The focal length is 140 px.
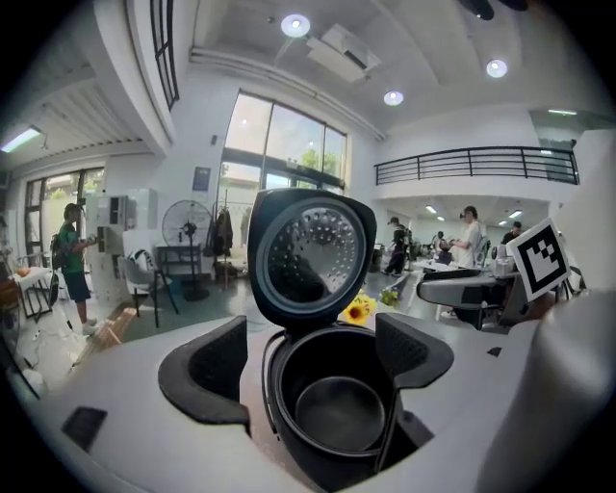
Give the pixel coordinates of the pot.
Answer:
(337,409)

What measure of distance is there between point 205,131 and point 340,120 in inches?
146.50

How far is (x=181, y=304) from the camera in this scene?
1501 millimetres

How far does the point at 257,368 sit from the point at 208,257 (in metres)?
2.73

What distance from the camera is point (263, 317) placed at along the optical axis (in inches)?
66.00

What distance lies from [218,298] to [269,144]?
11.041 feet

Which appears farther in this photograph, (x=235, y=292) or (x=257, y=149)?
(x=257, y=149)

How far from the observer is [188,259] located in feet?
6.90

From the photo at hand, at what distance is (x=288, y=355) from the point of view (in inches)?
8.69

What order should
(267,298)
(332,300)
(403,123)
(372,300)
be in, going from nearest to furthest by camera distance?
(267,298) < (332,300) < (372,300) < (403,123)

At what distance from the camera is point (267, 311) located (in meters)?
0.24

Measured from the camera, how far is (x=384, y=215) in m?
5.45

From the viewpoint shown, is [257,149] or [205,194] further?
[257,149]

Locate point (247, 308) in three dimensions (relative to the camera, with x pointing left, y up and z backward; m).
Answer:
(0.887, -0.846, -1.789)

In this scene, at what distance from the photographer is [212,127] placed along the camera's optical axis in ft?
6.76

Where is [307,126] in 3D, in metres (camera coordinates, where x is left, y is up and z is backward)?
(0.171, 3.363, -3.437)

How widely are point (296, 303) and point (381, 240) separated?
5.87m

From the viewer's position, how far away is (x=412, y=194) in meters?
3.78
